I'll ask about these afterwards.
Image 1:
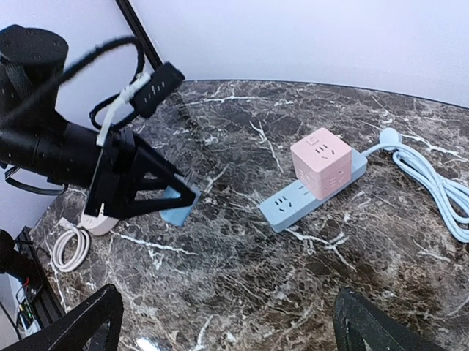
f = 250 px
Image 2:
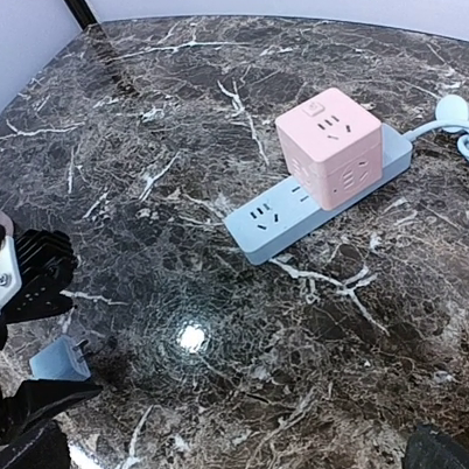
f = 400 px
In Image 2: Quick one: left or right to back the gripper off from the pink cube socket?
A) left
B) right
A

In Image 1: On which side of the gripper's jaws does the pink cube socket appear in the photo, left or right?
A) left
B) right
B

